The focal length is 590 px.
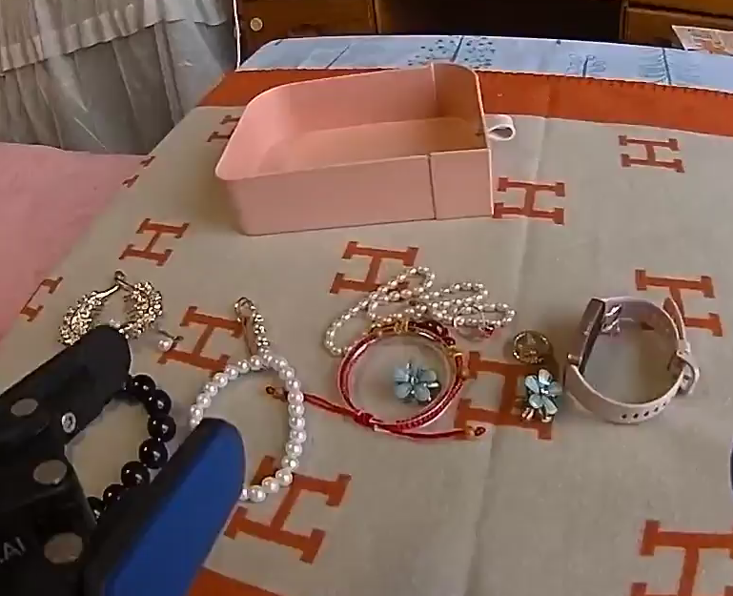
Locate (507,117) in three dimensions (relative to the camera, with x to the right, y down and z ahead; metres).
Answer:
(0.104, -0.136, 0.416)

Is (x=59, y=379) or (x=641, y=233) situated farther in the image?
(x=641, y=233)

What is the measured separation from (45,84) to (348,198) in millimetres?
1491

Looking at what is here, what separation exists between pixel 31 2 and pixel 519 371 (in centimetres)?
162.9

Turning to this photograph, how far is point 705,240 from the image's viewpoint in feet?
1.008

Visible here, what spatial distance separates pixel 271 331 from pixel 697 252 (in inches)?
9.90

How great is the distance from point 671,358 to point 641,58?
376 mm

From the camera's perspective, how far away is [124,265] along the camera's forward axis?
39.2cm

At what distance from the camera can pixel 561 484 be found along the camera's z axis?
0.230 m

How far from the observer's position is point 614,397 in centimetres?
25.3

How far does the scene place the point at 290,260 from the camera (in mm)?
363

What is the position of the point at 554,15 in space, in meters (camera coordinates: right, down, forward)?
(0.362, -0.572, 1.035)

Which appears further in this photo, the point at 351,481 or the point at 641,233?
the point at 641,233

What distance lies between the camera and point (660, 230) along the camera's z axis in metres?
0.320

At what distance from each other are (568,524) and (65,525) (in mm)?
192

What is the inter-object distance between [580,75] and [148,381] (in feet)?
1.411

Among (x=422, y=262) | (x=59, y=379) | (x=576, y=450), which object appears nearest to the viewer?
(x=59, y=379)

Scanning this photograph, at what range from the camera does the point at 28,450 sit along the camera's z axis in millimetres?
104

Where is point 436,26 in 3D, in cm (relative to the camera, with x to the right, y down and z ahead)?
(14.3, -62.8, 124.4)

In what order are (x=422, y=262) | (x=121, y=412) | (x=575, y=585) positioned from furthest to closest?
(x=422, y=262) > (x=121, y=412) > (x=575, y=585)

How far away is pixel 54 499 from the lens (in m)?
0.092

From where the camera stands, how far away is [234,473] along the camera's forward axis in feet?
0.365

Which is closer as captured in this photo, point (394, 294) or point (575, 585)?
point (575, 585)
